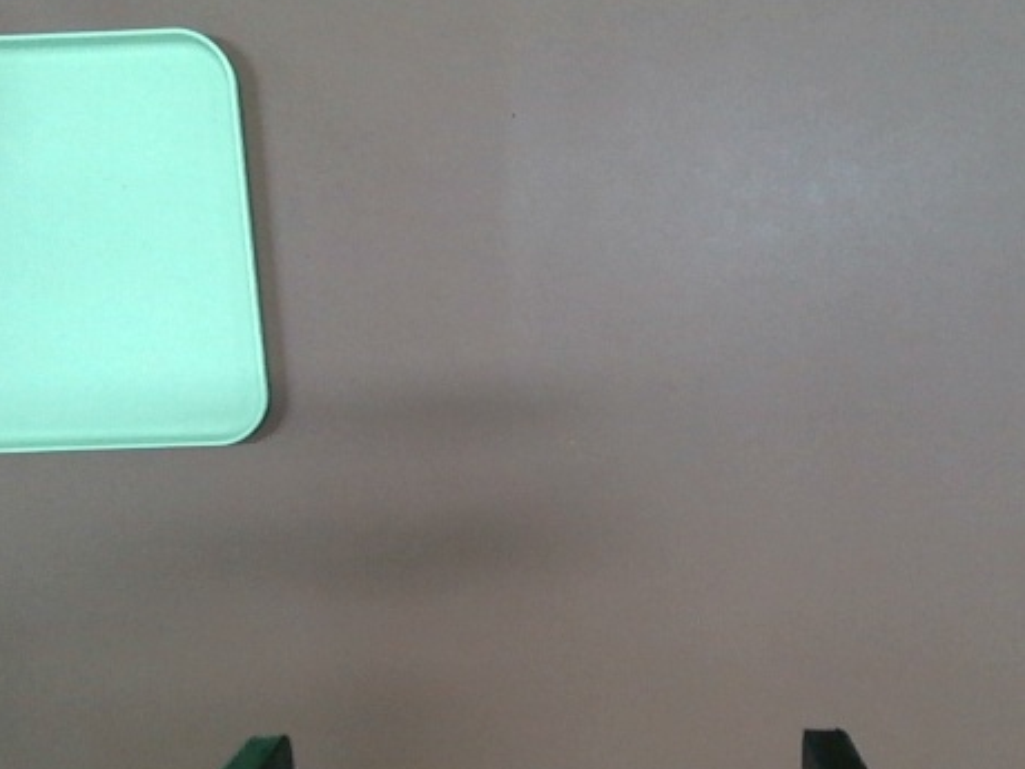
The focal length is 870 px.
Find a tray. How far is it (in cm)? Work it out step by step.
Position in the image: (74, 299)
Endpoints: (64, 35), (79, 449)
Size in pixels = √((79 − 64)² + (449 − 35)²) = 414 px
Real size ≈ 26.9 cm
Distance = focal length × real size ÷ size in pixels = 870 × 26.9 ÷ 414 = 56.5 cm
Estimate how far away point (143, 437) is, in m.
0.59
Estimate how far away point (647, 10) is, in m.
0.54
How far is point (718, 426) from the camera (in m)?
0.58
